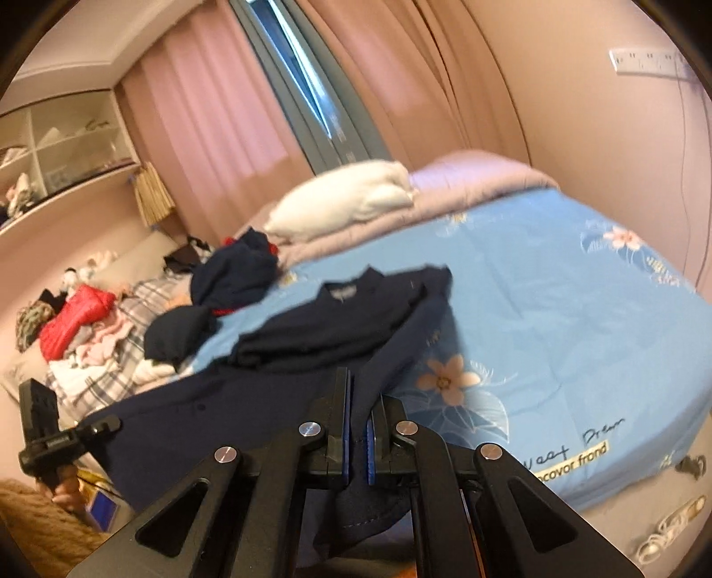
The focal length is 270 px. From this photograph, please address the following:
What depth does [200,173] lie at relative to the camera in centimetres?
146.4

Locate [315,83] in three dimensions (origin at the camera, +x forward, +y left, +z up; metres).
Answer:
(1.147, 0.217, 1.240)

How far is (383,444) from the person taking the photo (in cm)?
7.5

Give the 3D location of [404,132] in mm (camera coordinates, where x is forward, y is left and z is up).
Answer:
(1314, -284, 981)

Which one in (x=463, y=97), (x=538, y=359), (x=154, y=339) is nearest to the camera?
(x=538, y=359)

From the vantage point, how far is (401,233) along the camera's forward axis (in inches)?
34.37

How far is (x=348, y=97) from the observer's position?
3.911ft

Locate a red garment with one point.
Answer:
[76,320]

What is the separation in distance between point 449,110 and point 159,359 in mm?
1807

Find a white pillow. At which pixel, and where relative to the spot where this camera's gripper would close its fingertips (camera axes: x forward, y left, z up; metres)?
(347,200), offset (0.743, 0.022, 0.388)

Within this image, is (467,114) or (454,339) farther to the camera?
(467,114)

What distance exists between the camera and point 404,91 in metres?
1.16

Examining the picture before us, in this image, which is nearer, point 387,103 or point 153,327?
point 153,327

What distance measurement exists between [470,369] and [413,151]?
1425 mm

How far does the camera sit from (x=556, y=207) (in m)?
0.58

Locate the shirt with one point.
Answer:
[338,329]

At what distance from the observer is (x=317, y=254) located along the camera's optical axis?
960 millimetres

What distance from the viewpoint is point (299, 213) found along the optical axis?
938 millimetres

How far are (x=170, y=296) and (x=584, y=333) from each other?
149.7cm

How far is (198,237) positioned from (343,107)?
131.2cm
